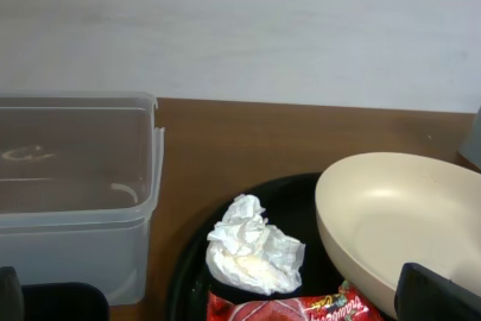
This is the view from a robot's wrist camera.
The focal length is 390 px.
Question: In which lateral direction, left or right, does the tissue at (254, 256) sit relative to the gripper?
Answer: Right.

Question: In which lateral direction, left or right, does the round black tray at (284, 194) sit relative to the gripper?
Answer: Right.

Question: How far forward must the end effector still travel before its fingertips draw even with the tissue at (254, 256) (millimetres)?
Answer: 159 millimetres.

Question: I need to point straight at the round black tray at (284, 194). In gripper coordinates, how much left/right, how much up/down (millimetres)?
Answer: Right: 73 millimetres / down: 151 millimetres.

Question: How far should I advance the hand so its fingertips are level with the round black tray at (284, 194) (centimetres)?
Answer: 27.5 centimetres.

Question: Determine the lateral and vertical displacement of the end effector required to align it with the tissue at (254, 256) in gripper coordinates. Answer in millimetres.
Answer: Right: 30 millimetres / down: 131 millimetres.

